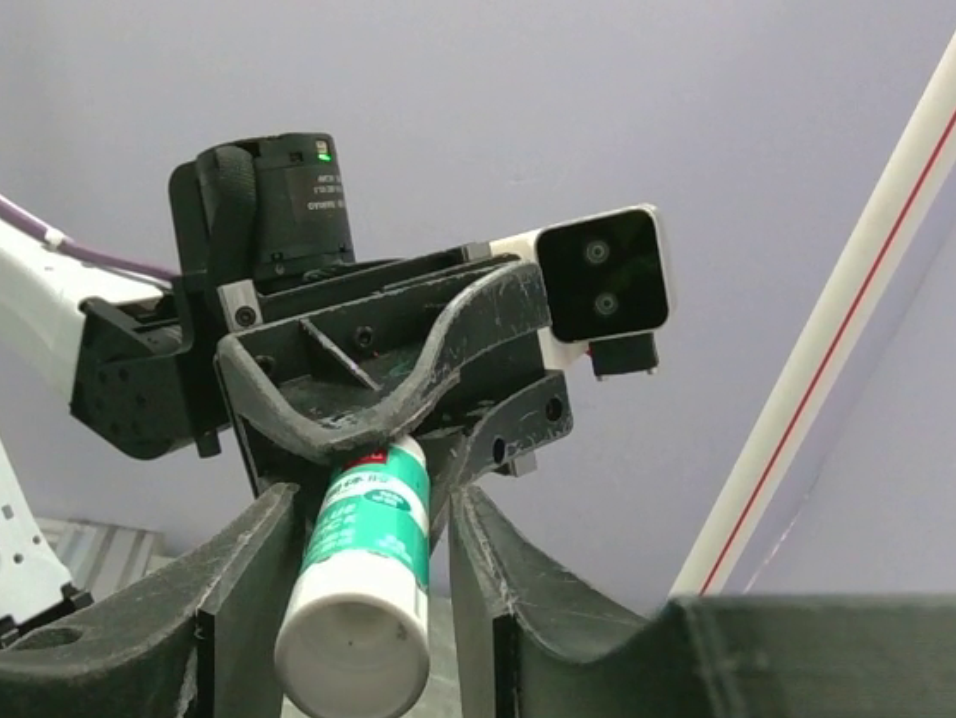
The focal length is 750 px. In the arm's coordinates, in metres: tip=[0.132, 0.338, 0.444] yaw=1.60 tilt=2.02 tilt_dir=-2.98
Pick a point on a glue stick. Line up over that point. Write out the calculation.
Glue stick: pixel (349, 653)
Going straight down, the gripper lands at: (377, 502)
Error right in the image ≈ -0.003 m
Error up in the image ≈ -0.049 m
Image right, in the arm's axes = (cos(yaw), sin(yaw)) = (cos(1.60), sin(1.60)) = (-0.029, 1.000)
Image up, in the arm's axes = (-sin(yaw), cos(yaw)) = (-1.000, -0.029)
Move = error right * image right + error up * image up = -0.003 * (-0.029, 1.000) + (-0.049) * (-1.000, -0.029) = (0.049, -0.002) m
Goal = tip + move = (0.132, 0.338) + (0.049, -0.002) = (0.181, 0.336) m
Distance to move = sqrt(0.049^2 + (-0.002)^2) = 0.049 m
Already lined up (within 0.02 m)? 0.049 >= 0.02, so no
